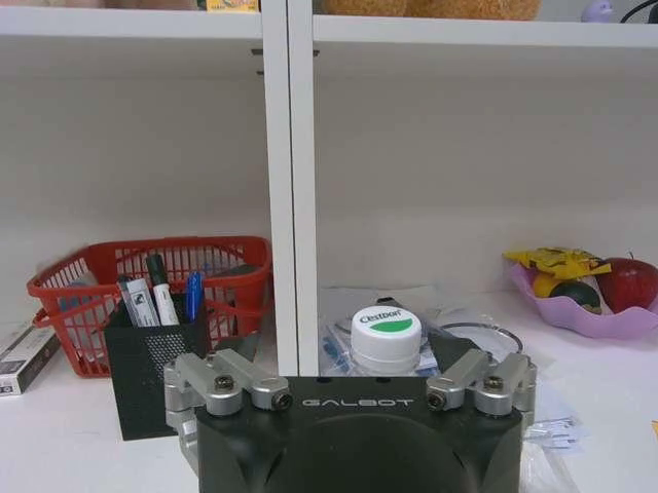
the spot at pixel 138,49 distance from viewpoint: 13.1 inches
distance the spot at pixel 138,49 to the spot at pixel 25,377: 14.1 inches
measured depth of the spot at pixel 25,377: 16.8 inches
the spot at pixel 44,60 distance to camera: 14.5 inches
camera depth of the spot at pixel 436,138: 22.8 inches
camera depth of the spot at pixel 620,175: 24.9 inches
which farther the spot at pixel 316,312 or the spot at pixel 62,239: The spot at pixel 62,239
